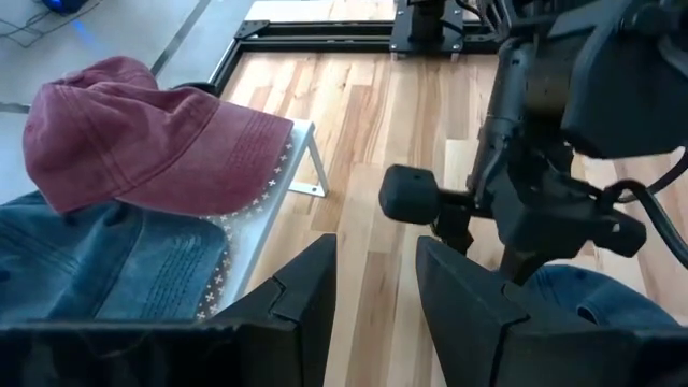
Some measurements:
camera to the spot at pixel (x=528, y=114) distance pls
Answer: The camera is 0.235 m from the spot at pixel (x=528, y=114).
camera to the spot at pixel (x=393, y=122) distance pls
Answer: The camera is 0.563 m from the spot at pixel (x=393, y=122).
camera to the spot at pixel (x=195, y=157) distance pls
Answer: The camera is 0.310 m from the spot at pixel (x=195, y=157).
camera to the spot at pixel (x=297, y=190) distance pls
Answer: The camera is 0.512 m from the spot at pixel (x=297, y=190).
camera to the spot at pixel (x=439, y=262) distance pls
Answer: The camera is 0.085 m from the spot at pixel (x=439, y=262).
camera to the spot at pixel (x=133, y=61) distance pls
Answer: The camera is 0.348 m from the spot at pixel (x=133, y=61).
